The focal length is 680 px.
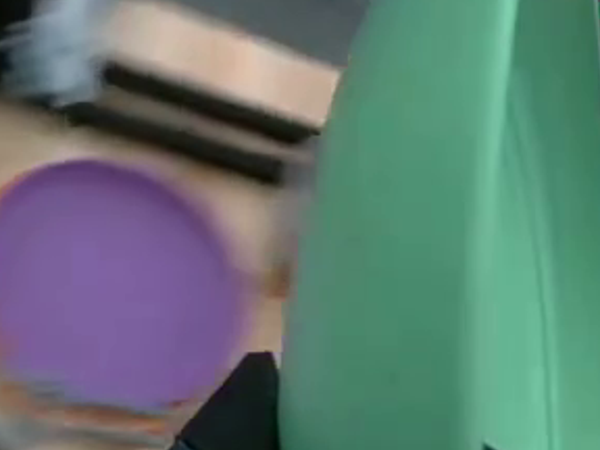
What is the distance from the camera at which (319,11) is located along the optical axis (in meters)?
2.281

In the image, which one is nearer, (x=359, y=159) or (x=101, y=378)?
(x=359, y=159)

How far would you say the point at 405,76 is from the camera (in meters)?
0.080

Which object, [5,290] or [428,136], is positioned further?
[5,290]

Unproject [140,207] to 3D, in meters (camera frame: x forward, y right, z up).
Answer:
(0.526, -0.125, 0.013)

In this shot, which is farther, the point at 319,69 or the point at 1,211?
the point at 319,69

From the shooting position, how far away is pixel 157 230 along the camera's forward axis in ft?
1.717

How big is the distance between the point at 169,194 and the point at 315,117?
22.9cm

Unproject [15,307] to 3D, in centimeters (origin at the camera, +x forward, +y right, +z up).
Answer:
(43.6, -19.0, -5.5)

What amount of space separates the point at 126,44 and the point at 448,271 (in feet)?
2.055

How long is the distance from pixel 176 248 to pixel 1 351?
15.8cm

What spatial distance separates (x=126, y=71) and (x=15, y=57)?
0.097 meters

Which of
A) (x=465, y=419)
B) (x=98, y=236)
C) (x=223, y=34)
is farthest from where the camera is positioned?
(x=223, y=34)

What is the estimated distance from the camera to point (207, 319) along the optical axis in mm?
496

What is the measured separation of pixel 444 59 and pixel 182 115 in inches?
21.92

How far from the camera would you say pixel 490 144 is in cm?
7.2

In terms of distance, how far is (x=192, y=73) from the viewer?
26.12 inches

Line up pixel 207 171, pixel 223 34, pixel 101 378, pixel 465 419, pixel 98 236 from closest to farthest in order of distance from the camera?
pixel 465 419
pixel 101 378
pixel 98 236
pixel 207 171
pixel 223 34

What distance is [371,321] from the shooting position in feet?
0.230

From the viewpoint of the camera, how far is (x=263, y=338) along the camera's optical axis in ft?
1.755

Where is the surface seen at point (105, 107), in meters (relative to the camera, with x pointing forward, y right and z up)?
(0.576, -0.167, 0.100)

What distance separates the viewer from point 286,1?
2233 millimetres
